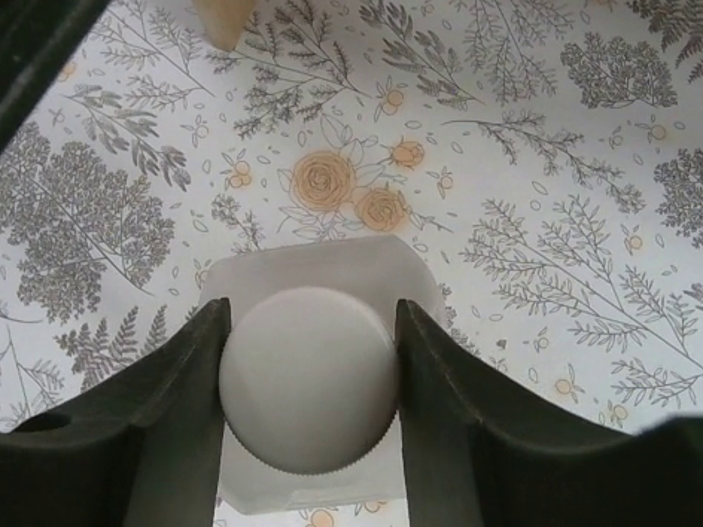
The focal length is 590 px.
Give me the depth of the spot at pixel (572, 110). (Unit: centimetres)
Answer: Approximately 37.0 cm.
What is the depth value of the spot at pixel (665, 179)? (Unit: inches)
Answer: I'd estimate 14.3 in.
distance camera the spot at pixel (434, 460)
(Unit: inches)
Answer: Roughly 3.9 in from the viewpoint.
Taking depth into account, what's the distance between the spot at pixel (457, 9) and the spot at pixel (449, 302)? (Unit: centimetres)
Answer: That's roughly 19.3 cm.
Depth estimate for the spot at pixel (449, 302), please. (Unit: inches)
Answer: 13.9 in, roughly.
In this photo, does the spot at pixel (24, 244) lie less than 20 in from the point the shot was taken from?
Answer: Yes
